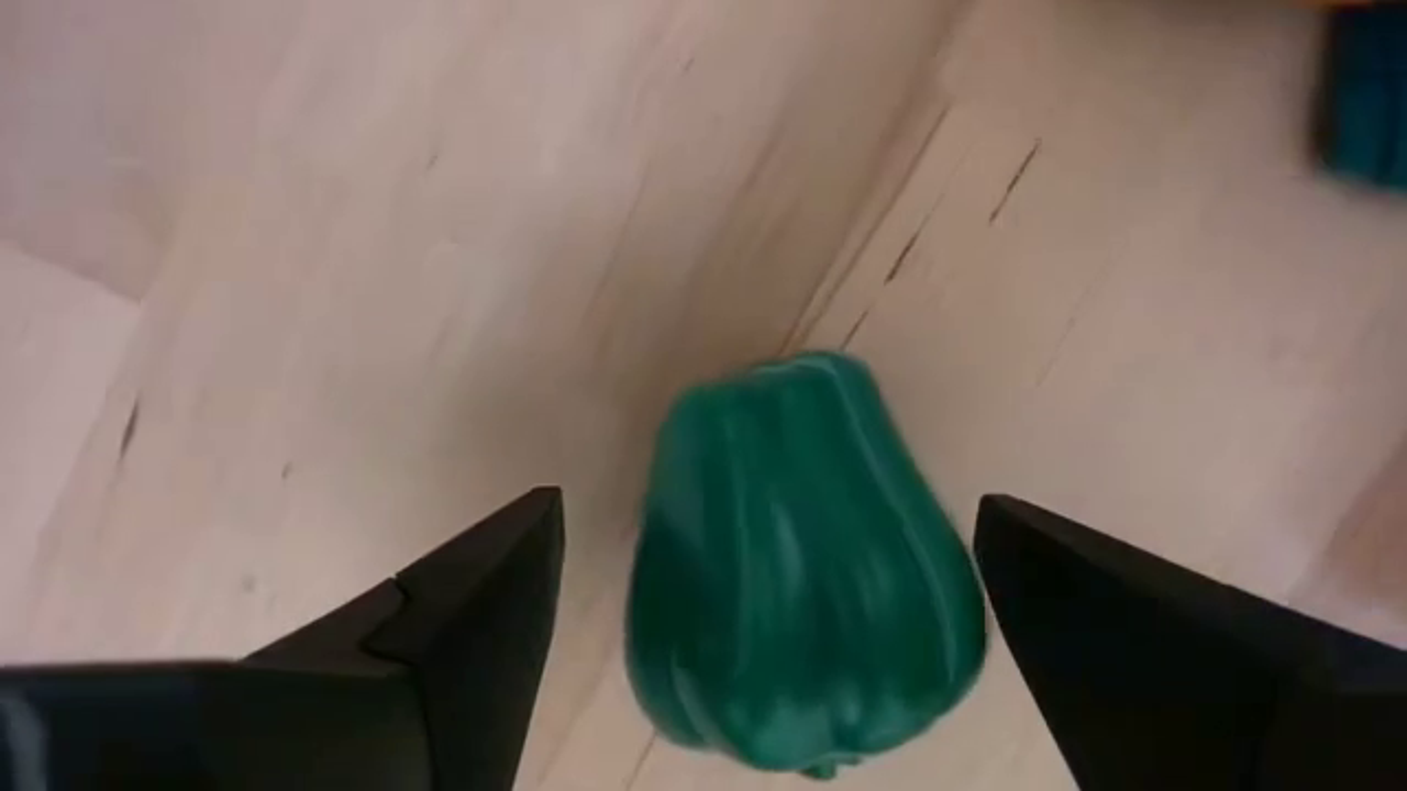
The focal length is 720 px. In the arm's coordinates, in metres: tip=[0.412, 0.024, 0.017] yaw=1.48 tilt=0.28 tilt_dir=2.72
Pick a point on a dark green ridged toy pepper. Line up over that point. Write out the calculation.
Dark green ridged toy pepper: at (801, 559)
Spot straight below the gripper: (770, 526)
Error right in the picture ≈ 0.001 m
Error up in the picture ≈ 0.000 m
Picture right, in the arm's axes = (cos(yaw), sin(yaw)) = (cos(1.48), sin(1.48)) = (0.091, 0.996)
Picture up, in the arm's axes = (-sin(yaw), cos(yaw)) = (-0.996, 0.091)
Move = error right × picture right + error up × picture up = 0.001 × (0.091, 0.996) + 0.000 × (-0.996, 0.091) = (0.000, 0.001) m
Target = tip + move = (0.412, 0.024) + (0.000, 0.001) = (0.412, 0.025) m
Length of the move = √(0.000² + 0.001²) = 0.001 m
Lined up already (within 0.02 m)? 0.001 < 0.02, so yes
